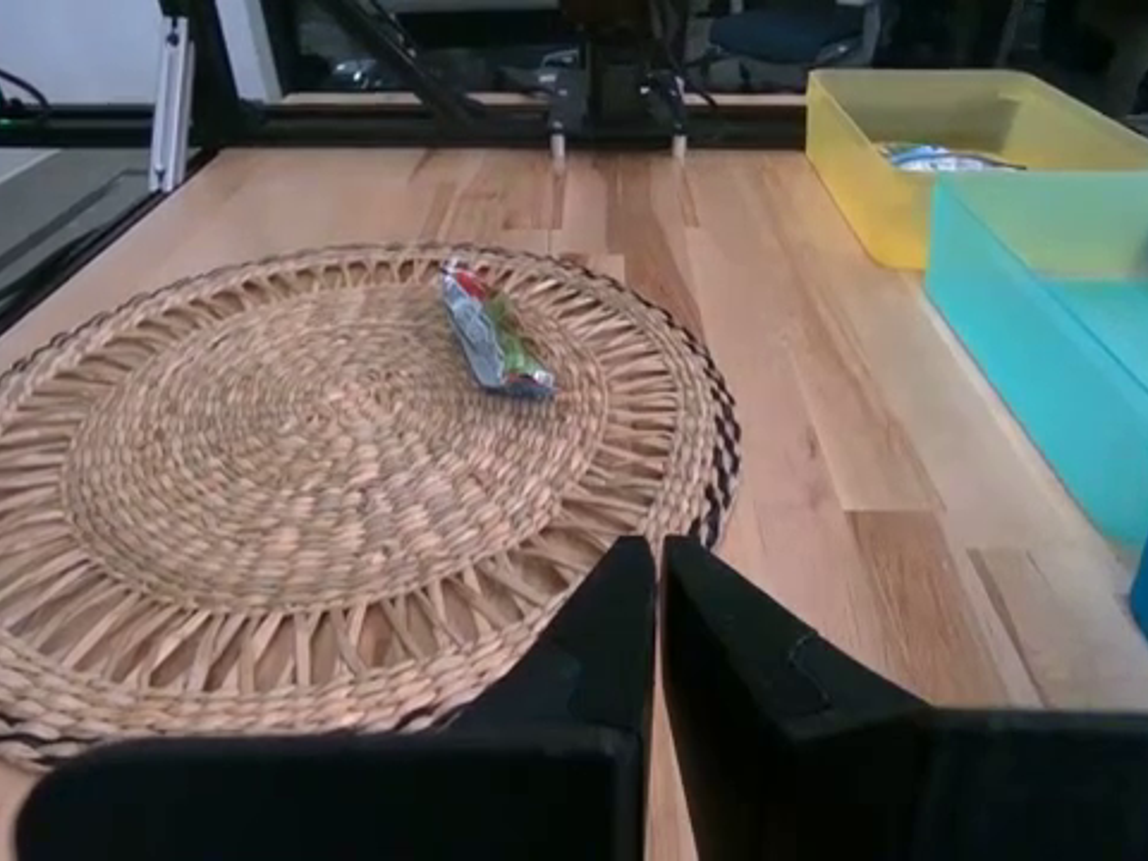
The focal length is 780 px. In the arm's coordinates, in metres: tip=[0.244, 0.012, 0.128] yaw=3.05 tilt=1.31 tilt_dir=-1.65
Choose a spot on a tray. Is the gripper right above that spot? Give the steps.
Tray: pixel (281, 479)
Where the gripper would land: below the picture
Gap right in the picture ≈ -0.142 m
Gap up in the picture ≈ 0.182 m
Picture right, in the arm's axes = (cos(yaw), sin(yaw)) = (cos(3.05), sin(3.05)) = (-0.996, 0.091)
Picture up, in the arm's axes = (-sin(yaw), cos(yaw)) = (-0.091, -0.996)
Move = gap right · picture right + gap up · picture up = -0.142 · (-0.996, 0.091) + 0.182 · (-0.091, -0.996) = (0.125, -0.194) m
Goal = tip + move = (0.244, 0.012) + (0.125, -0.194) = (0.369, -0.182) m
Length of the move = √(0.125² + (-0.194)²) = 0.231 m
Lined up (within 0.02 m)? 0.231 ≥ 0.02, so no
